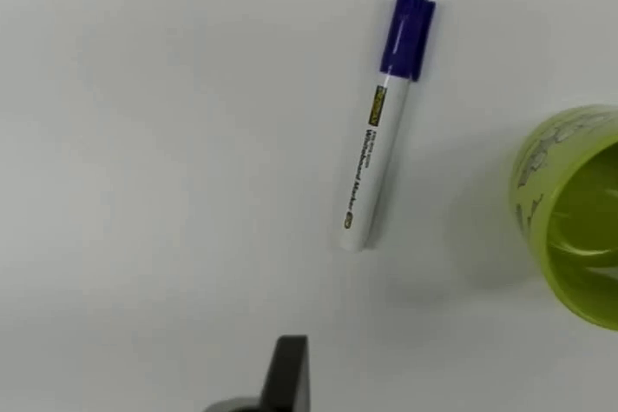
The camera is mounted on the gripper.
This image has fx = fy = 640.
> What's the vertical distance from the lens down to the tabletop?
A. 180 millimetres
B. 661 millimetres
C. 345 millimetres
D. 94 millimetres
C
